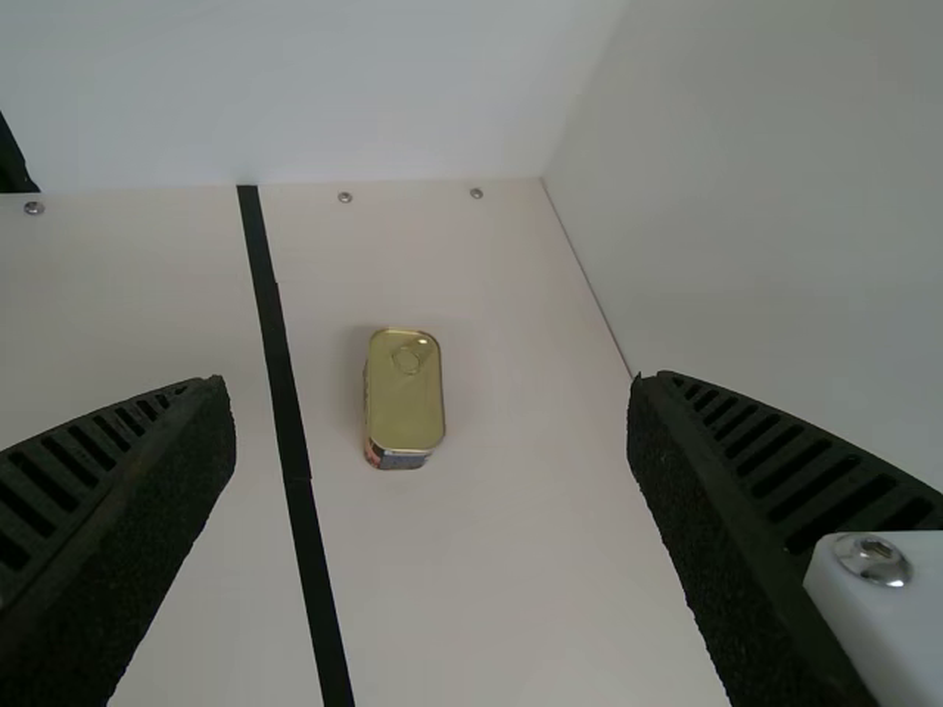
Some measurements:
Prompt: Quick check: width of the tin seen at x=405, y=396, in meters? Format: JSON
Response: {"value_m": 0.057}

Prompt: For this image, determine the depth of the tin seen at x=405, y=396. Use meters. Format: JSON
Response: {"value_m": 0.425}

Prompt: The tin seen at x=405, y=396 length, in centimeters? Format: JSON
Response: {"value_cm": 10.6}

